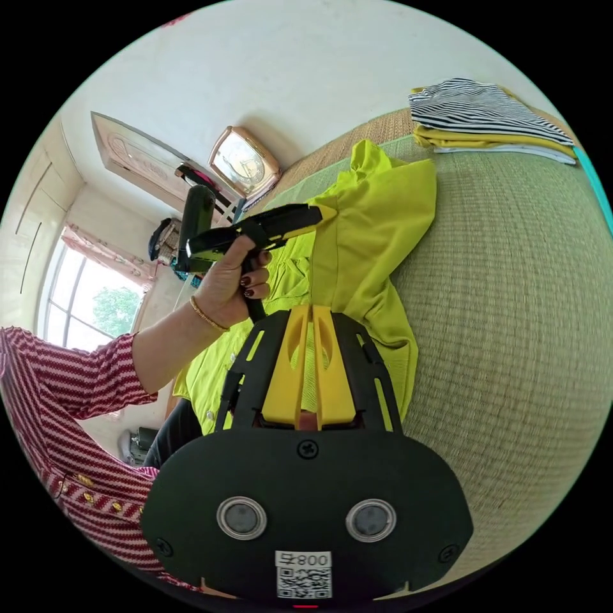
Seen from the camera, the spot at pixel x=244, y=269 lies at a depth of 17.9 cm.
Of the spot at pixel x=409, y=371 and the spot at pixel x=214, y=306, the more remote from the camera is the spot at pixel x=214, y=306.
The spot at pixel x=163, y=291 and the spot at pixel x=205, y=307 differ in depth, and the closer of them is the spot at pixel x=205, y=307.
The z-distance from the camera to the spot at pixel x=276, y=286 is 32.1 cm.
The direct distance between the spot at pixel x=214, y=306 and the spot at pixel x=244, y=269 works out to 5.2 cm.
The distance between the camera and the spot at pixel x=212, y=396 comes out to 32.6 cm.
